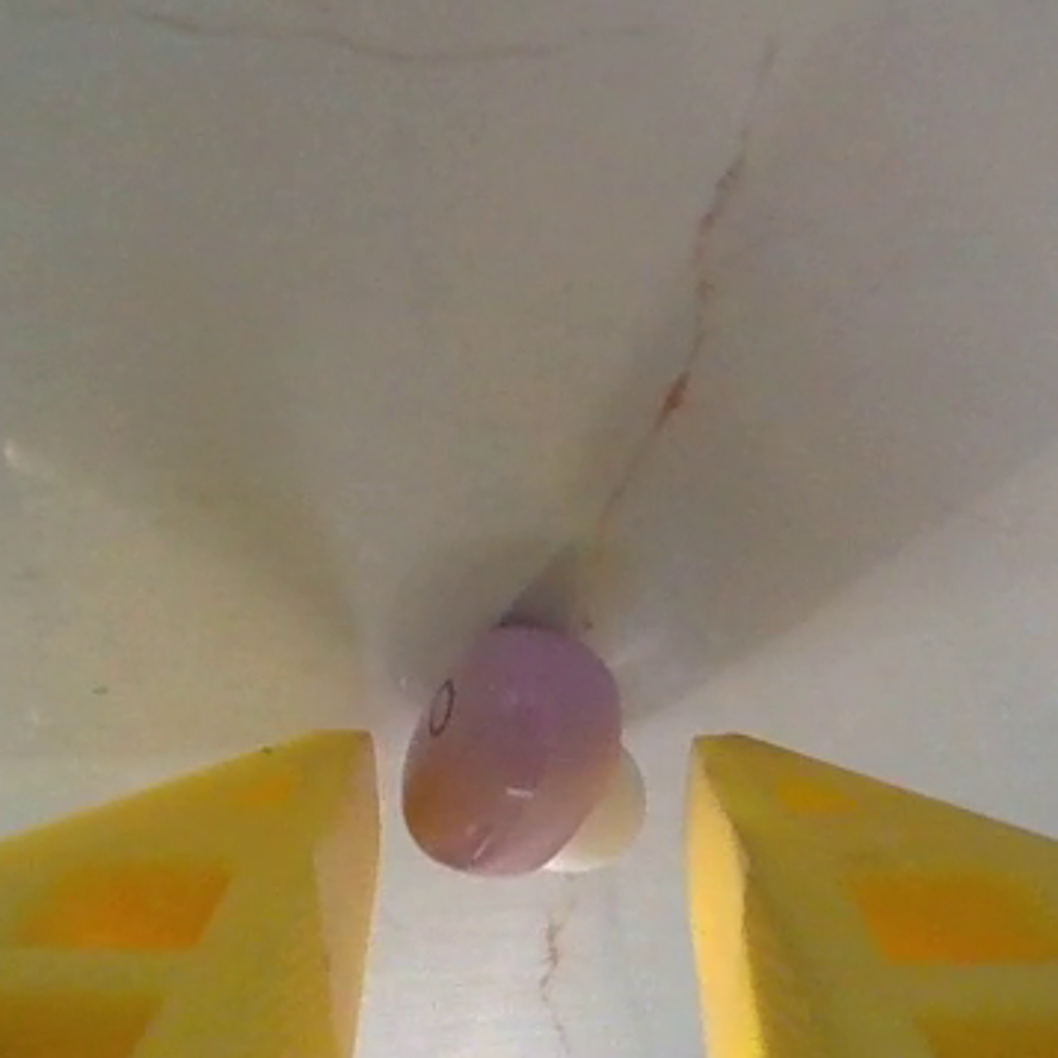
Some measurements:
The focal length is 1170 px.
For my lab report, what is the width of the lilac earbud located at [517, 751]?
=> 0.015 m.
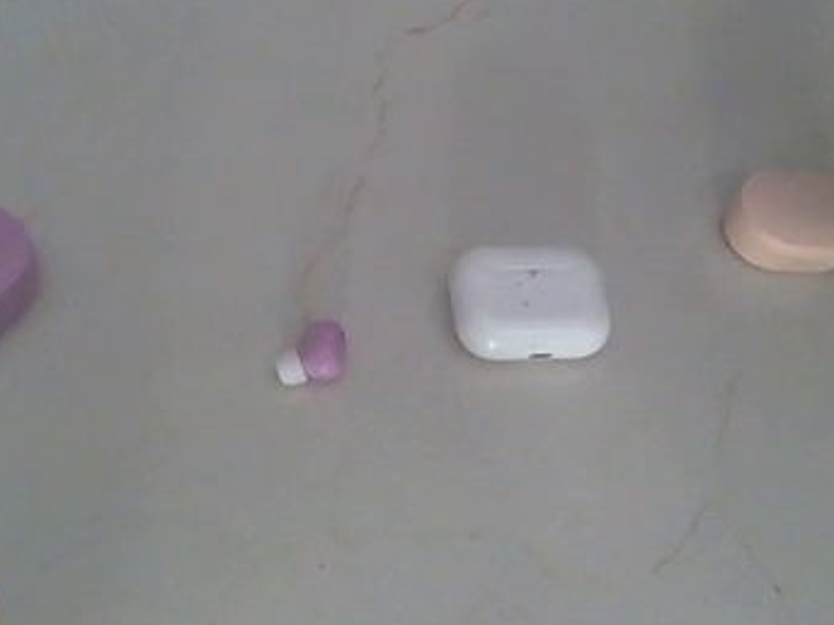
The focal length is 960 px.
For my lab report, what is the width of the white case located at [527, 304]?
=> 0.059 m.
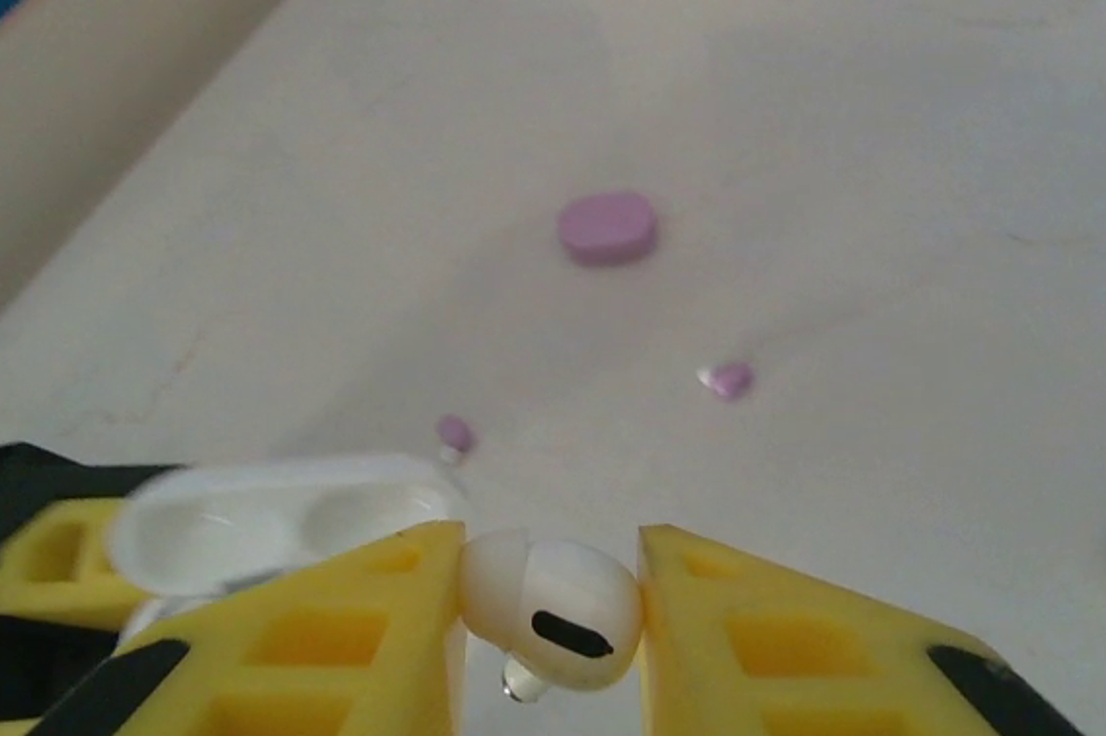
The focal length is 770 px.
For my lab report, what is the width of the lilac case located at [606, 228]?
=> 0.061 m.
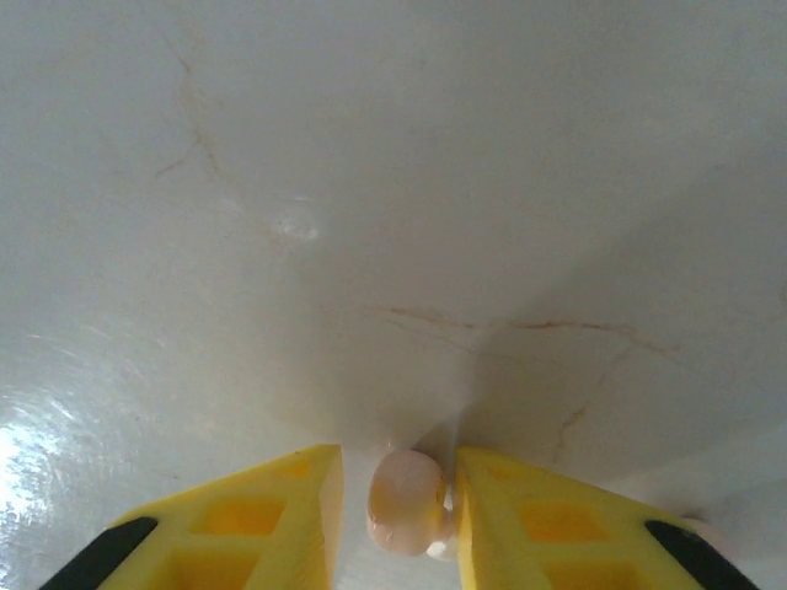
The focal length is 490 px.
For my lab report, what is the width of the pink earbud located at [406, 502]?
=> 0.014 m.
